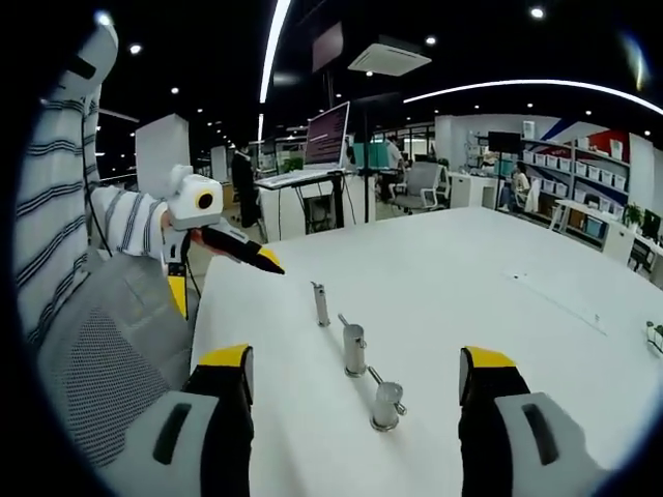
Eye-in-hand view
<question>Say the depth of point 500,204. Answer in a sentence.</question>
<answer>The z-distance from the camera to point 500,204 is 309.5 cm.</answer>
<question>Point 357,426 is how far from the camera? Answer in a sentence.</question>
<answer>The camera sees point 357,426 at a depth of 15.8 cm.</answer>
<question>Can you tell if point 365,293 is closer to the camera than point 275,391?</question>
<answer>no</answer>
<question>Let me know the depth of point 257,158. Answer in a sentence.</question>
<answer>Point 257,158 has a depth from the camera of 456.6 cm.</answer>
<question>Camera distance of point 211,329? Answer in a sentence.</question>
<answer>Point 211,329 has a depth from the camera of 27.9 cm.</answer>
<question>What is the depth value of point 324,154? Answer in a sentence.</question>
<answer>Point 324,154 lies at roughly 76.0 cm from the camera.</answer>
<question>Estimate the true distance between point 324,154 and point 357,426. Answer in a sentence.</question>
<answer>The vector from point 324,154 to point 357,426 has a length of 80.7 cm.</answer>
